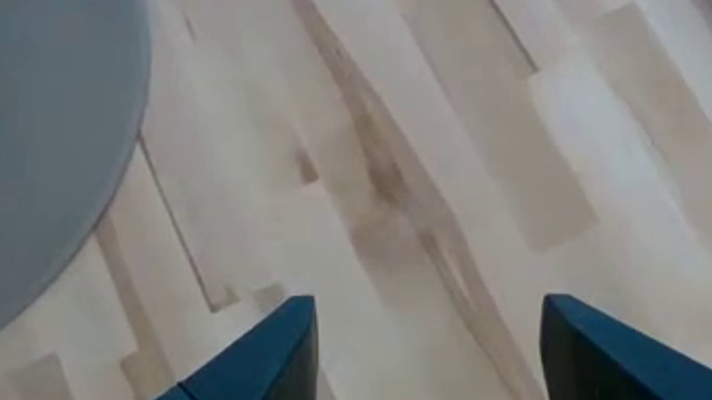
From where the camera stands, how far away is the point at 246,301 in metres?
0.380

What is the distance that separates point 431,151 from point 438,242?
0.054 meters

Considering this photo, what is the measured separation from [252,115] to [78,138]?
0.105m

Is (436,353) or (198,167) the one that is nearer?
(436,353)

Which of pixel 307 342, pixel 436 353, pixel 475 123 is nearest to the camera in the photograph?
pixel 307 342

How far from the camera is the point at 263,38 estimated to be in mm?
418

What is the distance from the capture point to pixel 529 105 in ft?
1.301

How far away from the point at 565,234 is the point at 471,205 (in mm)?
55

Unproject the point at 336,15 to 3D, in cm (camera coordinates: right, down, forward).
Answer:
(-1.2, -11.3, 41.9)

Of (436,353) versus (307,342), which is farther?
(436,353)

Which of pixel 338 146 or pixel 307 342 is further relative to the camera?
pixel 338 146

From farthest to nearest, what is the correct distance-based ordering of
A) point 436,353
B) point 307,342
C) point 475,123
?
point 475,123 → point 436,353 → point 307,342

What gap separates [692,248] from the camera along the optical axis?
1.214 ft

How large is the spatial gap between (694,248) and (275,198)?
0.781 feet

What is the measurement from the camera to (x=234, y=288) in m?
0.382

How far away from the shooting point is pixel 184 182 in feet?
1.310

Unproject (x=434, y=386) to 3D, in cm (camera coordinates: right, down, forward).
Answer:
(4.2, 10.1, 36.2)

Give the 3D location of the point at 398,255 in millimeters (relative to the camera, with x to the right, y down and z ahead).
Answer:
(24, 31, 381)

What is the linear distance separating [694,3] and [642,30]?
0.038 m

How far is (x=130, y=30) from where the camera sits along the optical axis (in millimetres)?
424

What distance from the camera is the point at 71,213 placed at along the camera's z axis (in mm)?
397

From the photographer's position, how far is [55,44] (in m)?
0.425

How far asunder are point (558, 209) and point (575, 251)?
2.5 cm
